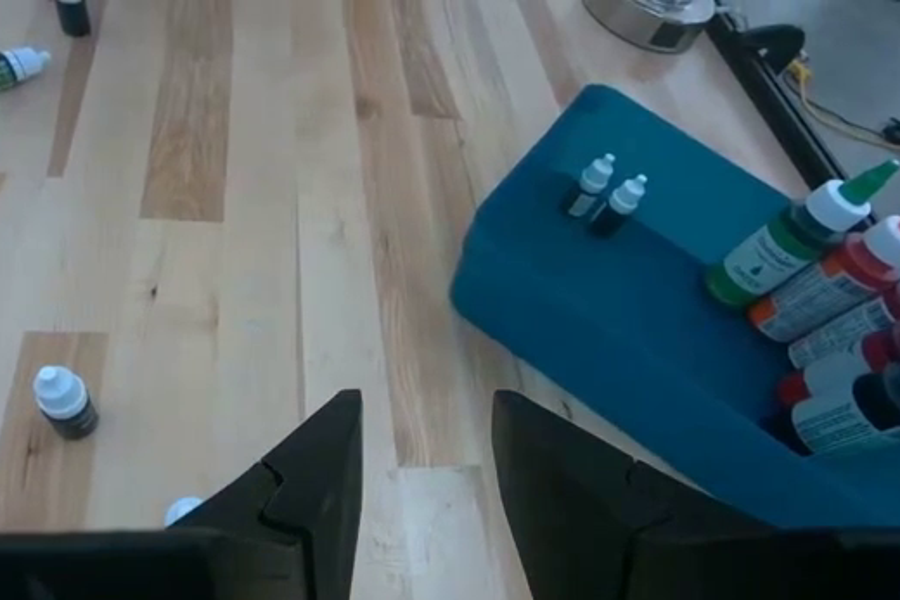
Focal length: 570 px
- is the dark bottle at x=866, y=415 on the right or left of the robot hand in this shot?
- right
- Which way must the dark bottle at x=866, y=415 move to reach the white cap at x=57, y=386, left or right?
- left
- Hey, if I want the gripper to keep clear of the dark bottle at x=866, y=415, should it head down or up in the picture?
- up
